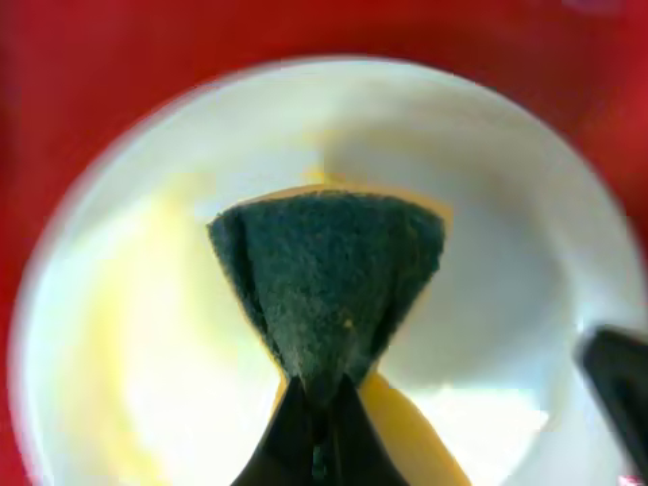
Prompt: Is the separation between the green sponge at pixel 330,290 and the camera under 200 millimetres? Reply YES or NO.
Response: YES

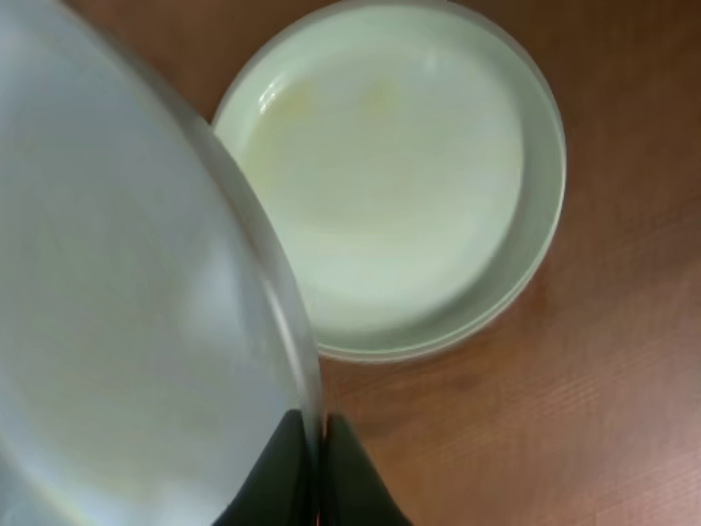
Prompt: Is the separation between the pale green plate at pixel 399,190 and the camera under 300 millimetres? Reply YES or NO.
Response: YES

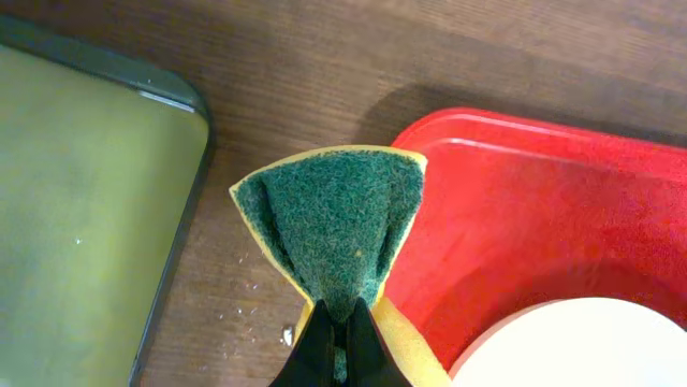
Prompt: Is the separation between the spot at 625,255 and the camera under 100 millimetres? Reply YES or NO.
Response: NO

